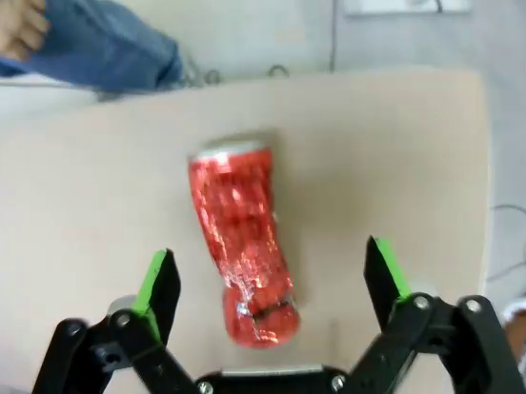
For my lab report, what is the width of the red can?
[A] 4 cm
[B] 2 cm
[A]
